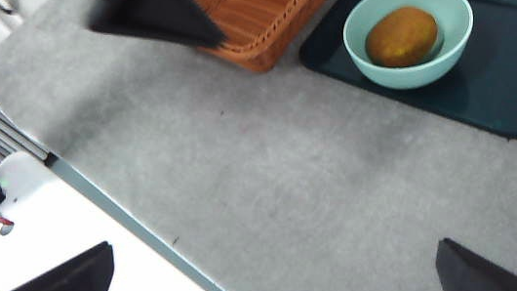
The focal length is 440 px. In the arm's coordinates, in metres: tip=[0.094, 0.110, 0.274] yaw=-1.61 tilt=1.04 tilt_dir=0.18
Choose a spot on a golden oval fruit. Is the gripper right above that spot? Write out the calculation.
Golden oval fruit: pixel (403, 36)
Spot straight below the gripper: below the image
Offset right in the image: about 0.059 m
Offset up in the image: about 0.302 m
Image right, in the arm's axes = (cos(yaw), sin(yaw)) = (cos(-1.61), sin(-1.61)) = (-0.039, -0.999)
Image up, in the arm's axes = (-sin(yaw), cos(yaw)) = (0.999, -0.039)
Move = offset right * image right + offset up * image up = 0.059 * (-0.039, -0.999) + 0.302 * (0.999, -0.039) = (0.299, -0.071) m
Target = tip + move = (0.094, 0.110) + (0.299, -0.071) = (0.393, 0.039) m
Length of the move = sqrt(0.299^2 + (-0.071)^2) = 0.307 m
Lined up (within 0.02 m)? 0.307 >= 0.02, so no
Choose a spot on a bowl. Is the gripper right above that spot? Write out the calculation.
Bowl: pixel (450, 21)
Spot straight below the gripper: below the image
Offset right in the image: about 0.108 m
Offset up in the image: about 0.320 m
Image right, in the arm's axes = (cos(yaw), sin(yaw)) = (cos(-1.61), sin(-1.61)) = (-0.039, -0.999)
Image up, in the arm's axes = (-sin(yaw), cos(yaw)) = (0.999, -0.039)
Move = offset right * image right + offset up * image up = 0.108 * (-0.039, -0.999) + 0.320 * (0.999, -0.039) = (0.315, -0.120) m
Target = tip + move = (0.094, 0.110) + (0.315, -0.120) = (0.409, -0.010) m
Length of the move = sqrt(0.315^2 + (-0.120)^2) = 0.337 m
Lined up (within 0.02 m)? 0.337 >= 0.02, so no
